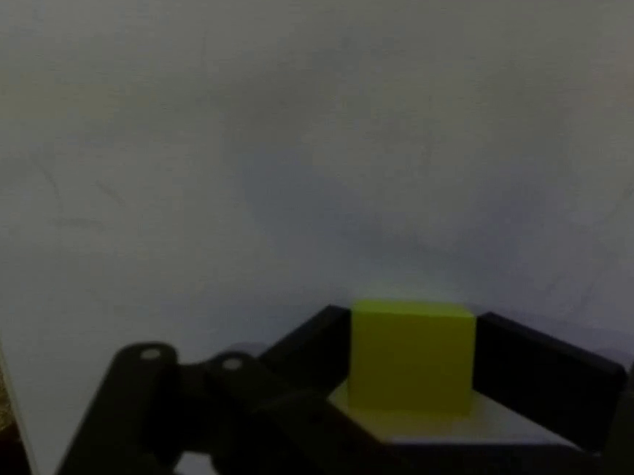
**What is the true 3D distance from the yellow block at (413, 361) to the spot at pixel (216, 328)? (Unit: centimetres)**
My estimate is 5.8 cm.

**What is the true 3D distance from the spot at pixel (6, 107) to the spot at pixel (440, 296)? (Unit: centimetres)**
My estimate is 13.9 cm.

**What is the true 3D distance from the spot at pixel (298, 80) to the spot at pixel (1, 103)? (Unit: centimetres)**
My estimate is 8.8 cm.

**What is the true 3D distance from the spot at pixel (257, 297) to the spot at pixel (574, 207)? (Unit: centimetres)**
My estimate is 9.4 cm.

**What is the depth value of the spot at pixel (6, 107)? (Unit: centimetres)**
The camera is 15.6 cm from the spot at pixel (6, 107).

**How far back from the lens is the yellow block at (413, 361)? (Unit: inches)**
5.7 in.

